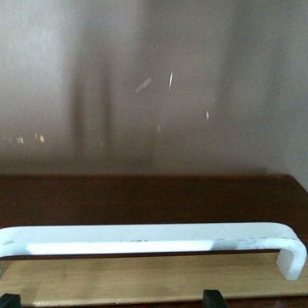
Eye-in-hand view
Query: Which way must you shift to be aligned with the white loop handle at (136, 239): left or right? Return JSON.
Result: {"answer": "right"}
